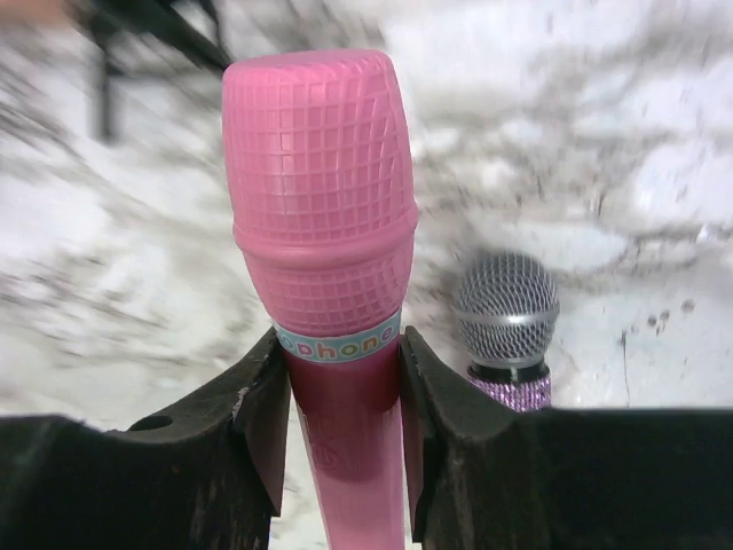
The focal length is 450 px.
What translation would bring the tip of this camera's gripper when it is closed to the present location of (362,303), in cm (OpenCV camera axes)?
(0.4, -1.4, -4.5)

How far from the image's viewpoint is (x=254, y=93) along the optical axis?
0.082 m

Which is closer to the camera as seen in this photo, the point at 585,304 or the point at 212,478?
the point at 212,478

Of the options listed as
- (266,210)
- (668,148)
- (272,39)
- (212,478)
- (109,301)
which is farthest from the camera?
(109,301)

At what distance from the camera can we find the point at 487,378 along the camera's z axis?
0.711ft

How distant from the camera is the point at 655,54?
219 millimetres

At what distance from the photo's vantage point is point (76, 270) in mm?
289

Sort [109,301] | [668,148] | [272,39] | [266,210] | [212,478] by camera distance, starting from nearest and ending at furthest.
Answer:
[212,478] < [266,210] < [668,148] < [272,39] < [109,301]

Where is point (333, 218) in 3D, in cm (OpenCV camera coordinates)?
(-0.7, -1.2, 9.1)

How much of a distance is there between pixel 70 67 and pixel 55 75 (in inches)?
0.46

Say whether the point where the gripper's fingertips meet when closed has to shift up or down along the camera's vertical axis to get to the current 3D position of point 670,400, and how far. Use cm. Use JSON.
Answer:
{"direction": "down", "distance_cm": 4.7}

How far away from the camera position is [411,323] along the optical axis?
0.844 ft

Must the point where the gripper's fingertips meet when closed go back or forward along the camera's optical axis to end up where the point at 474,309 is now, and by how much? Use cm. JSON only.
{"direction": "forward", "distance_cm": 6.2}

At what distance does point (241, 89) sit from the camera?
0.275ft

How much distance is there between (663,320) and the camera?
0.771 ft

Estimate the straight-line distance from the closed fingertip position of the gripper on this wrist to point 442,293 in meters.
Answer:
0.114

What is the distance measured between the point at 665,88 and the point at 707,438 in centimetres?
24.8

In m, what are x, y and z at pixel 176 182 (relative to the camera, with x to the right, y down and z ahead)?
(-0.117, -0.058, 0.270)

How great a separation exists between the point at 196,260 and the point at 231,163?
198mm

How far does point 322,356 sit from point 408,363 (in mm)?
21

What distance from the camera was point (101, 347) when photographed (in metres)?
0.294

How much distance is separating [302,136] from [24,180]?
29.5cm

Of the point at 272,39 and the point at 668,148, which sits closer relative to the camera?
the point at 668,148

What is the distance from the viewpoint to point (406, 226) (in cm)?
10.1

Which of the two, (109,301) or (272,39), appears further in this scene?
(109,301)

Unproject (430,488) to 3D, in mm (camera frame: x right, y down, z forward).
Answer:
(11, 37, 79)

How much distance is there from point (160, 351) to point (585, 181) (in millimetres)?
271
